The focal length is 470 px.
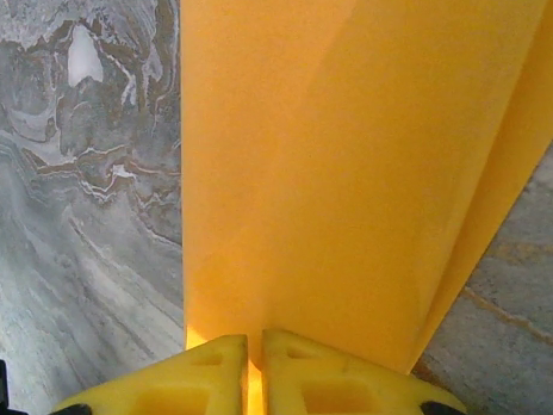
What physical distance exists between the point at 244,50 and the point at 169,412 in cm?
6.3

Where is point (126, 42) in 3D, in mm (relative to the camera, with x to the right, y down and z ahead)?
(-39, -43, 116)

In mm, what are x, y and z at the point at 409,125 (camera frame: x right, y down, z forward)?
(19, -12, 68)

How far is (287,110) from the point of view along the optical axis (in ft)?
0.268

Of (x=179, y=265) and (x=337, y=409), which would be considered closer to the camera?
(x=337, y=409)

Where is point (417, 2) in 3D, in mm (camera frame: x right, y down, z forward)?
(20, -29, 64)

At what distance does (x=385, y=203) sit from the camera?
74 millimetres

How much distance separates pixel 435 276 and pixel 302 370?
0.025m

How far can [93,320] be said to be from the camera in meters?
0.153

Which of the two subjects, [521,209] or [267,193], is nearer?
[521,209]

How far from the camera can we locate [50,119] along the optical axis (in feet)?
0.500

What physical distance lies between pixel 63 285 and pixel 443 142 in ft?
0.475

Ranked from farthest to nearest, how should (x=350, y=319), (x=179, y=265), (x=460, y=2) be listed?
(x=179, y=265), (x=350, y=319), (x=460, y=2)

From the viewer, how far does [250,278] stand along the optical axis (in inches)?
3.74

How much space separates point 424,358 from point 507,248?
2.3 cm

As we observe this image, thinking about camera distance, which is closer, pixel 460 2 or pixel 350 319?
pixel 460 2

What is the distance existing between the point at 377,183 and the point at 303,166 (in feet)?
0.046

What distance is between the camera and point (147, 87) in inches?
4.46

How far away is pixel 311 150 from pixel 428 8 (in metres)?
0.028

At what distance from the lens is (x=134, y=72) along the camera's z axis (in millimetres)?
116

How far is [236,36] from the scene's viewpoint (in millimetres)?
86

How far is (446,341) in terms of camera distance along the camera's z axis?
73mm

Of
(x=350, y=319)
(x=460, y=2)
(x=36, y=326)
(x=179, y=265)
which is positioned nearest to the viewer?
(x=460, y=2)
